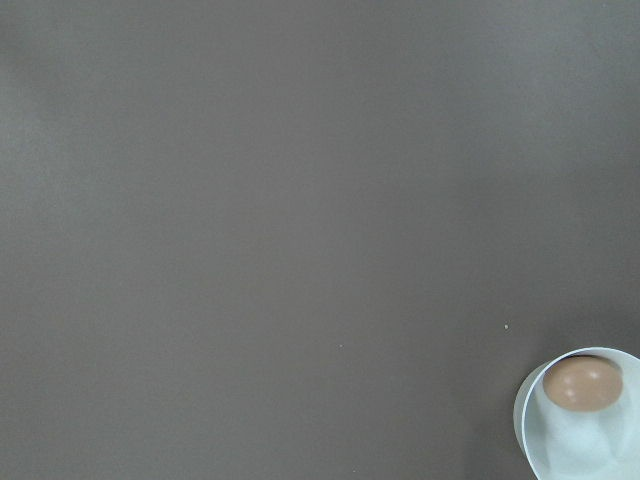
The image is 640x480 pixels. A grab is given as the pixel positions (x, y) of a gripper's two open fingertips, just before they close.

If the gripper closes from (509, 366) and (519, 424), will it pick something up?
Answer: No

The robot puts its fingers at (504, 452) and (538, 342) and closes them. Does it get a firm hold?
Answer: Yes

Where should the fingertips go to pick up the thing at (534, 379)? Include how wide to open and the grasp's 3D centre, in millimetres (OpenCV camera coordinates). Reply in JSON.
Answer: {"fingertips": [[497, 383], [534, 402]], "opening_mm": 32, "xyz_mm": [155, 119, 369]}

